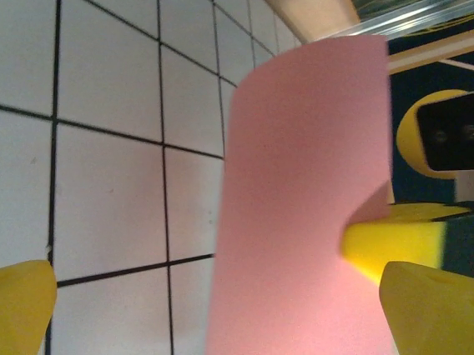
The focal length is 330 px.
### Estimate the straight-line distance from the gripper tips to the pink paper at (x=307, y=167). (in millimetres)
About 88 millimetres straight-line.

